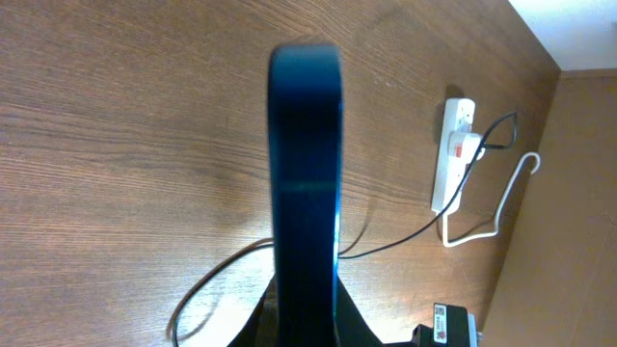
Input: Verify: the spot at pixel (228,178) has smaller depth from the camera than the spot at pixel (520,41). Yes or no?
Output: yes
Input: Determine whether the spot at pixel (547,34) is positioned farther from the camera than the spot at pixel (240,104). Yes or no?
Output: yes
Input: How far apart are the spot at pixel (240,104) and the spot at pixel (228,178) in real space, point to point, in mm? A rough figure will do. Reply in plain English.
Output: Roughly 79 millimeters in a straight line.
